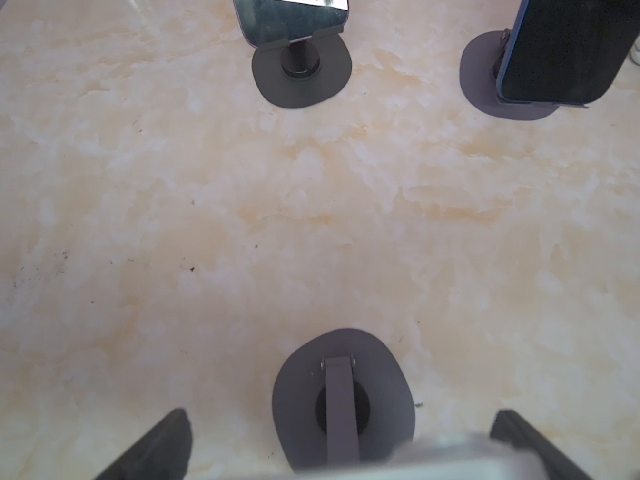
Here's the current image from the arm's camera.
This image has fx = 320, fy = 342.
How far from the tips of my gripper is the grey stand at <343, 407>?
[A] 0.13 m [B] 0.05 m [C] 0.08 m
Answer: C
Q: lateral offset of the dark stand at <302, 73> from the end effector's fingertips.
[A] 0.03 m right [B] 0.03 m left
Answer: B
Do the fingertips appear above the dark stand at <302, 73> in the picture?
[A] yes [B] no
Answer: B
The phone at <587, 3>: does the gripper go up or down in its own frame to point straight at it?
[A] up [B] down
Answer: A
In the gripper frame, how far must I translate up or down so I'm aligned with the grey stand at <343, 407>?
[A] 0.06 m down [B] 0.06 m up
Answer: A
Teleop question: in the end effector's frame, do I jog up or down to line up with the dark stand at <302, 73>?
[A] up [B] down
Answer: A
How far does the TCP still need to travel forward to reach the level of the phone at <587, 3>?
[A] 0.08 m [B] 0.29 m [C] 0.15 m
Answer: C
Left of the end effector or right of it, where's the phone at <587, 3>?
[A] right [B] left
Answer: A
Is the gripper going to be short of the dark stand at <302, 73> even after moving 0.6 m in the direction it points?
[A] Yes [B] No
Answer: B
